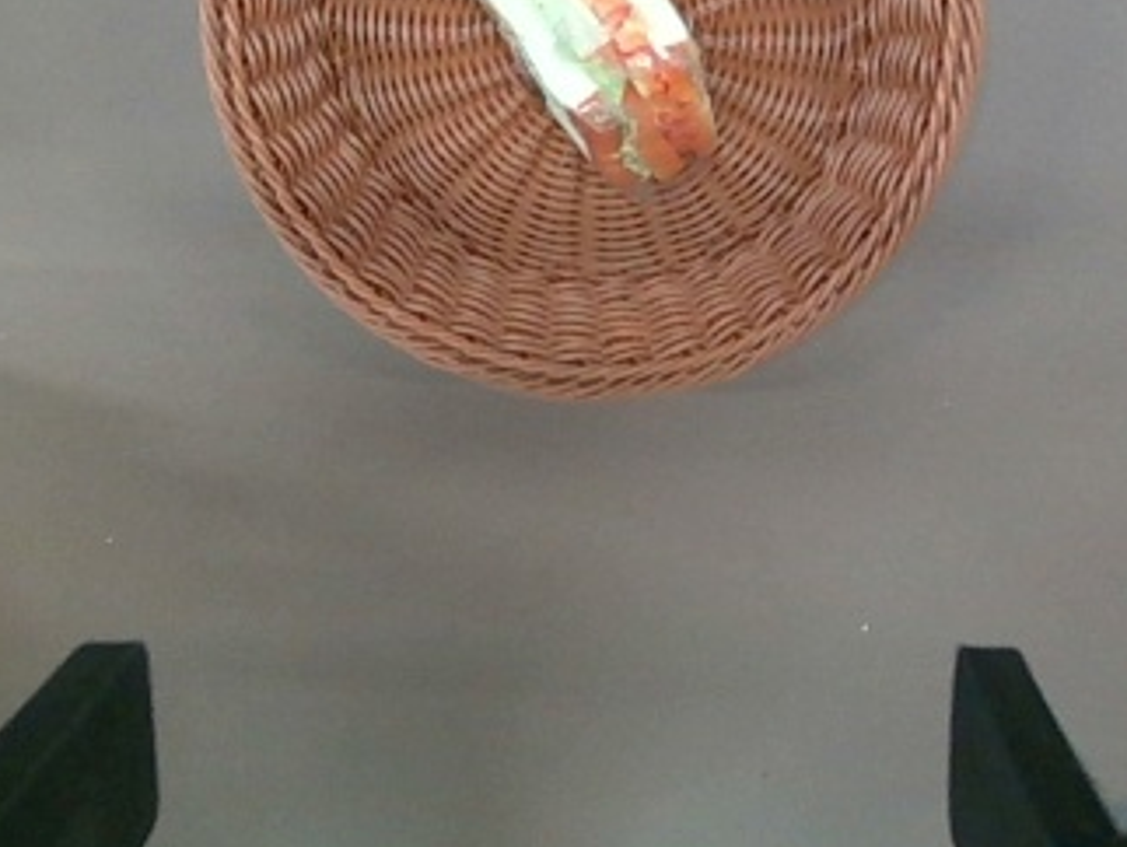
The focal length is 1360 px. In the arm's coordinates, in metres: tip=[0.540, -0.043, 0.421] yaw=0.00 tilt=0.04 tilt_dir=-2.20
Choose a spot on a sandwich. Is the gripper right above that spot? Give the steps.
Sandwich: at (575, 5)
Spot straight below the gripper: (655, 156)
Offset right in the picture ≈ -0.023 m
Offset up in the picture ≈ 0.068 m
Picture right, in the arm's axes = (cos(yaw), sin(yaw)) = (cos(0.00), sin(0.00)) = (1.000, 0.000)
Picture up, in the arm's axes = (-sin(yaw), cos(yaw)) = (0.000, 1.000)
Move = offset right * picture right + offset up * picture up = -0.023 * (1.000, 0.000) + 0.068 * (0.000, 1.000) = (-0.023, 0.068) m
New position = tip + move = (0.540, -0.043) + (-0.023, 0.068) = (0.517, 0.025) m
Length of the move = sqrt((-0.023)^2 + 0.068^2) = 0.072 m
Lined up (within 0.02 m)? 0.072 >= 0.02, so no
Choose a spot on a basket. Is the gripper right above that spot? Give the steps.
Basket: at (341, 145)
Spot straight below the gripper: (655, 156)
Offset right in the picture ≈ -0.128 m
Offset up in the picture ≈ 0.009 m
Picture right, in the arm's axes = (cos(yaw), sin(yaw)) = (cos(0.00), sin(0.00)) = (1.000, 0.000)
Picture up, in the arm's axes = (-sin(yaw), cos(yaw)) = (0.000, 1.000)
Move = offset right * picture right + offset up * picture up = -0.128 * (1.000, 0.000) + 0.009 * (0.000, 1.000) = (-0.128, 0.009) m
New position = tip + move = (0.540, -0.043) + (-0.128, 0.009) = (0.412, -0.034) m
Length of the move = sqrt((-0.128)^2 + 0.009^2) = 0.128 m
Lined up (within 0.02 m)? 0.128 >= 0.02, so no
